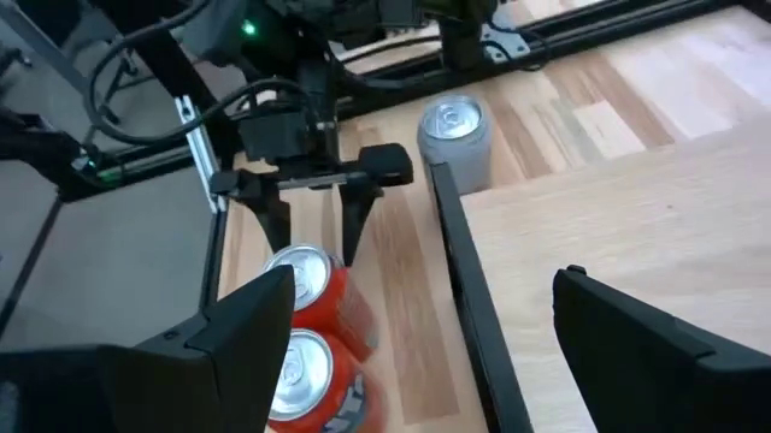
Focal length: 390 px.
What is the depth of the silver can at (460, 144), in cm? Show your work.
Physical size ≈ 6.1 cm
Edges: (418, 144), (490, 144)
Apparent size = 490 - 418 = 72 px
Distance = focal length · physical size / apparent size = 390 · 6.1 / 72 = 33.0 cm
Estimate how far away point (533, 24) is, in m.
0.566
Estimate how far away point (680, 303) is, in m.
0.188
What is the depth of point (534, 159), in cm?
44.2
